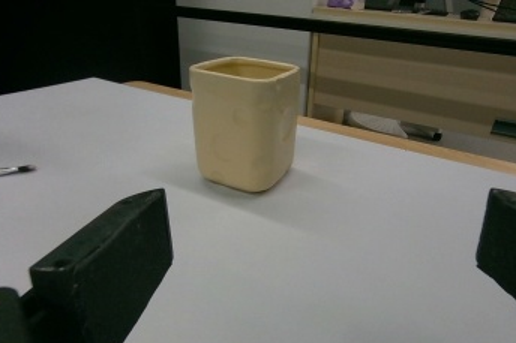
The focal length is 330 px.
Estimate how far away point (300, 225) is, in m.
0.275
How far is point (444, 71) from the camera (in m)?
1.290
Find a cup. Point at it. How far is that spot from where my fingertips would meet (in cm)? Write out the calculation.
Where the fingertips would meet: pixel (320, 198), depth ≈ 11.2 cm
Cup: pixel (245, 122), depth ≈ 26.9 cm
Forward = object depth - fingertip depth = 26.9 - 11.2 = 15.7 cm
Right of the fingertips ≈ -5.0 cm
Down from the fingertips ≈ -5.4 cm
Distance = √(forward² + right² + down²) = √(15.7² + (-5.0)² + (-5.4)²) = 17.3 cm
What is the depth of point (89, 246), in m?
0.061
